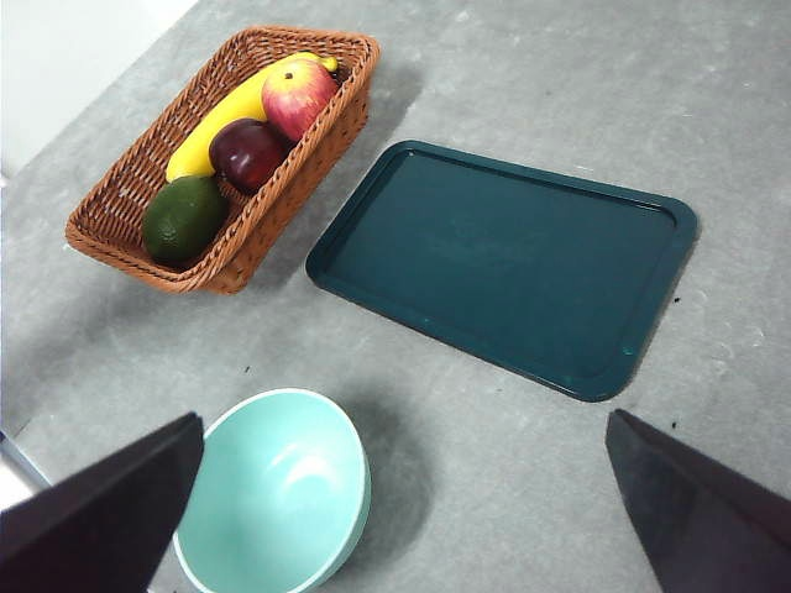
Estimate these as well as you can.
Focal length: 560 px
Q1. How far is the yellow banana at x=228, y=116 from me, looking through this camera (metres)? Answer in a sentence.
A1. The depth of the yellow banana at x=228, y=116 is 0.541m.

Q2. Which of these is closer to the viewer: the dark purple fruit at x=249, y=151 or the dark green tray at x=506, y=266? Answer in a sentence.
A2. Measured from the camera, the closer of the dark purple fruit at x=249, y=151 and the dark green tray at x=506, y=266 is the dark green tray.

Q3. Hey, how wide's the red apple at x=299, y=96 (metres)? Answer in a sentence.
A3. A gripper closing on the red apple at x=299, y=96 needs an opening of about 0.058m.

